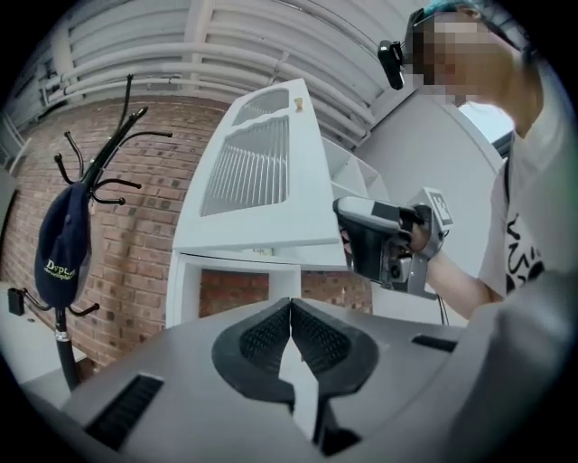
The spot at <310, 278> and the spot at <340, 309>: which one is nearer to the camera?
the spot at <340, 309>
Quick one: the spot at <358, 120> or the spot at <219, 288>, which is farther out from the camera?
the spot at <358, 120>
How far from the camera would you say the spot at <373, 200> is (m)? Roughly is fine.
0.14m
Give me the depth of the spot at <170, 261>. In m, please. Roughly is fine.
0.44m
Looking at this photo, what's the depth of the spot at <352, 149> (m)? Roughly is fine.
1.49m
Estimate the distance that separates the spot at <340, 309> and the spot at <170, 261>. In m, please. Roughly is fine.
0.63m
